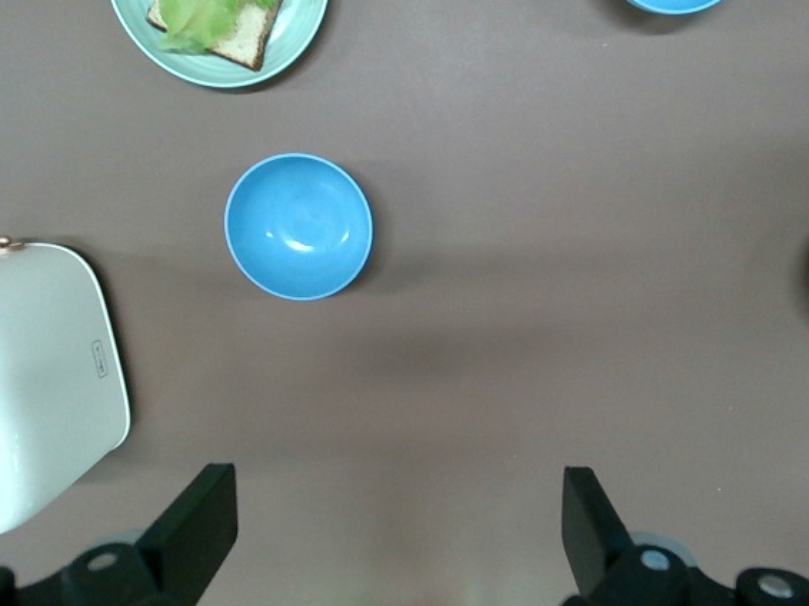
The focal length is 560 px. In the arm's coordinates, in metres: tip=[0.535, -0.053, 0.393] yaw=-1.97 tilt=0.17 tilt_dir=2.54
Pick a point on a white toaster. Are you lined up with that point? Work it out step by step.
White toaster: pixel (40, 379)
Spot straight below the gripper: (440, 230)
Gap right in the image ~ -0.340 m
Gap up in the image ~ -0.099 m
Image right, in the arm's axes = (cos(yaw), sin(yaw)) = (cos(-1.97), sin(-1.97)) = (-0.389, -0.921)
Image up, in the arm's axes = (-sin(yaw), cos(yaw)) = (0.921, -0.389)
Move = gap right * image right + gap up * image up = -0.340 * (-0.389, -0.921) + (-0.099) * (0.921, -0.389) = (0.041, 0.352) m
Target = tip + move = (0.535, -0.053) + (0.041, 0.352) = (0.576, 0.299) m
Length of the move = sqrt(0.041**2 + 0.352**2) = 0.354 m
Lined up (within 0.02 m)? 0.354 >= 0.02, so no
